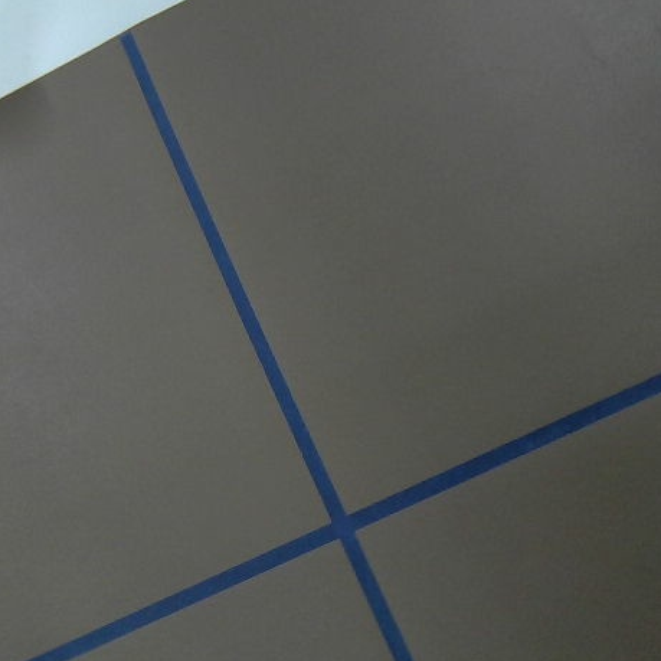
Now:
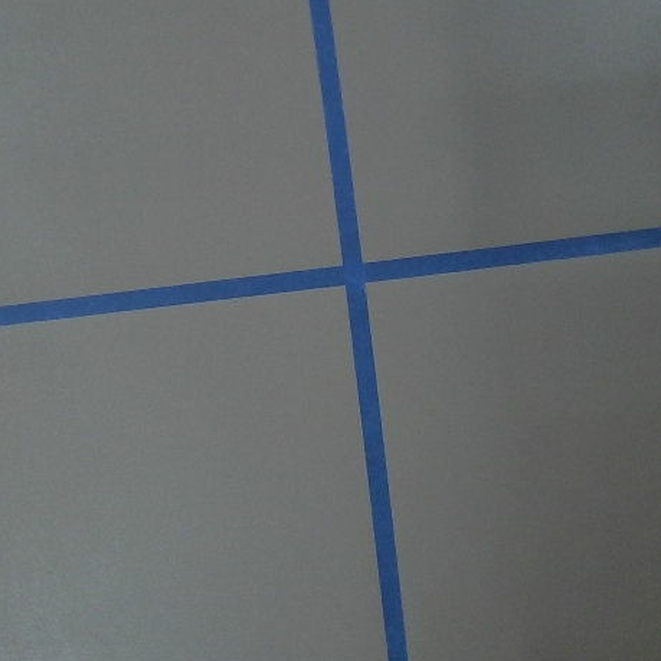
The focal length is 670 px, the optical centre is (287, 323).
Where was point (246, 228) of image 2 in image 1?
[249, 515]
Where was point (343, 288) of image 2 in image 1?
[338, 541]
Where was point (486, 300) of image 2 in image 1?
[456, 516]
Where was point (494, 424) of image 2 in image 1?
[503, 624]
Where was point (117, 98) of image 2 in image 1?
[128, 445]
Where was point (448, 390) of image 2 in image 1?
[454, 605]
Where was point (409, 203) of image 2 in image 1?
[368, 455]
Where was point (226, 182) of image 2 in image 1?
[223, 483]
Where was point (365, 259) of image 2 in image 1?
[347, 512]
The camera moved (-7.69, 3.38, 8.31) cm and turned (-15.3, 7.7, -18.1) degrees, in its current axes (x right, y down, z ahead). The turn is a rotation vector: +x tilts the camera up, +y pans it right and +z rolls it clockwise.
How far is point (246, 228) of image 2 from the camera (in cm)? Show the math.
In image 1: (249, 515)
Lens distortion: small
With the camera's turn undone = (249, 515) rotated by (15.3, -7.7, 18.1) degrees = (132, 301)
Disparity in x = 132 - 246 = -114 px
Pixels from centre = 132 - 287 = -155 px
Depth = (focal length · move right - pixels from centre · move ahead) / disparity = (670 · (-7.69) - (-155) · 8.31) / (-114) = (-5152.3 - (-1288.05)) / (-114) = -3864.25 / (-114) = 33.9 cm
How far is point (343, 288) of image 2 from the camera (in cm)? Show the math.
In image 1: (338, 541)
Lens distortion: small
With the camera's turn undone = (338, 541) rotated by (15.3, -7.7, 18.1) degrees = (209, 349)
Disparity in x = 209 - 343 = -134 px
Pixels from centre = 209 - 287 = -78 px
Depth = (focal length · move right - pixels from centre · move ahead) / disparity = (670 · (-7.69) - (-78) · 8.31) / (-134) = (-5152.3 - (-648.18)) / (-134) = -4504.12 / (-134) = 33.6 cm
